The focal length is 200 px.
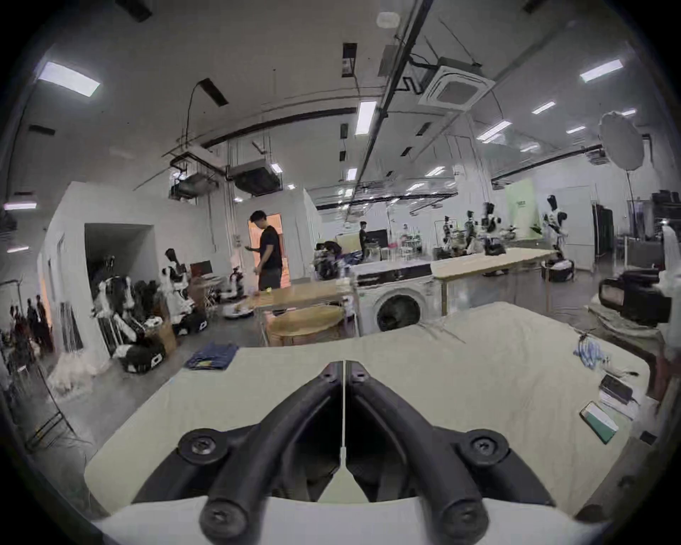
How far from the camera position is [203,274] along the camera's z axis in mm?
4498

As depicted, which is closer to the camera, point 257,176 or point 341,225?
point 257,176

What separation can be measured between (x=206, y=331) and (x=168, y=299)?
1758 mm

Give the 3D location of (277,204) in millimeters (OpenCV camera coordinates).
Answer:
(-2022, -2203, 6014)

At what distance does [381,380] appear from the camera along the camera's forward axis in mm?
657

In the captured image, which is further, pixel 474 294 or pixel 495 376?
pixel 474 294

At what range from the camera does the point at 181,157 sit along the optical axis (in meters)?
3.007

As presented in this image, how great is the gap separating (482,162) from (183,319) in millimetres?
8927

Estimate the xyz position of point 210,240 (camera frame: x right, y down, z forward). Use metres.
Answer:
(-3.968, -0.995, 5.267)

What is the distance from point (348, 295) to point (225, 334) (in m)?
2.405

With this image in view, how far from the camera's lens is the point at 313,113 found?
3081mm

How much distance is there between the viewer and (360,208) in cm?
806.3

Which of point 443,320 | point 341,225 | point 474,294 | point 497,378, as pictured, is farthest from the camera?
point 341,225

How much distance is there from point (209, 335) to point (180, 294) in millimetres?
942

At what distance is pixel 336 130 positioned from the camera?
5.956 meters

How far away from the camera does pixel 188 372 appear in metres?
0.746

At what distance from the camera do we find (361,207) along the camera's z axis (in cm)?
805.8

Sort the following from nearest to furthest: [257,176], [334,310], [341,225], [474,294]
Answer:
[334,310]
[474,294]
[257,176]
[341,225]

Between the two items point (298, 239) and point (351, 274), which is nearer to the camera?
point (351, 274)

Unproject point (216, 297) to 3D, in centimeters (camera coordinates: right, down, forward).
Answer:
(-255.5, 51.0, 364.8)

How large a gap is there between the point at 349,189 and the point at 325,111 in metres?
5.003

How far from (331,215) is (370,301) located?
714.1 centimetres

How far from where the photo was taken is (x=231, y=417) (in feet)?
1.634
